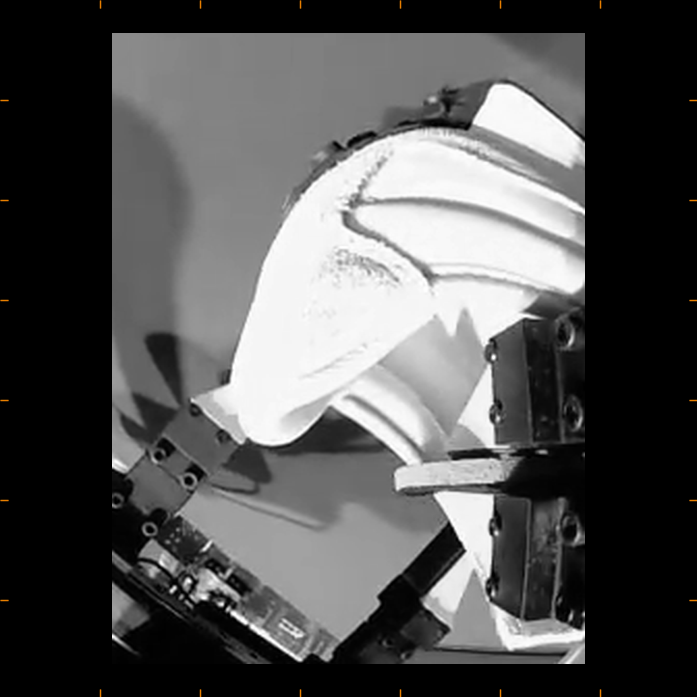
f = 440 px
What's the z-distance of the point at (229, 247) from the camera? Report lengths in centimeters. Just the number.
24
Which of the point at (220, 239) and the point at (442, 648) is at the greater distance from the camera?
point at (442, 648)
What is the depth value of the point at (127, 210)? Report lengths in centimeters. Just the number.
26
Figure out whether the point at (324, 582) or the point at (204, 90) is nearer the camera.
point at (204, 90)
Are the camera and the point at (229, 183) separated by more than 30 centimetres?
no
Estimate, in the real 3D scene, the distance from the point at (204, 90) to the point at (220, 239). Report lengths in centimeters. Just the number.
9
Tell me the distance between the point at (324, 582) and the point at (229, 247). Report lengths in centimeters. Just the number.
49
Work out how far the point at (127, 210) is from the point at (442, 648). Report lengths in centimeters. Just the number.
59
